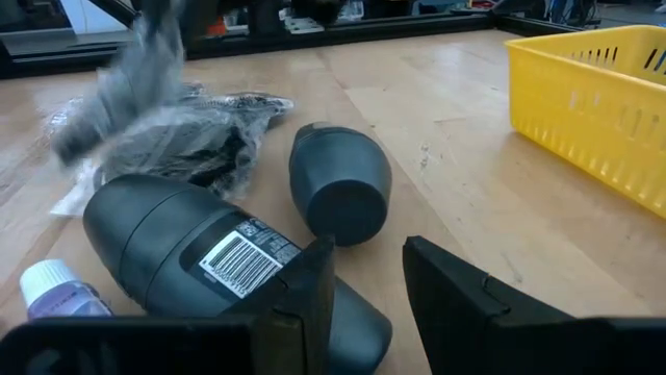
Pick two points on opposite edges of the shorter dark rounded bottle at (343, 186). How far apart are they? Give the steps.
Real size ≈ 4.3 cm
Edges: (290, 180), (389, 192)
Size in pixels = √((389 − 290)² + (192 − 180)²) = 100 px
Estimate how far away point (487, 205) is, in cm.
17.0
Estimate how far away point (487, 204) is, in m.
0.171
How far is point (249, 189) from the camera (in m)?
0.195
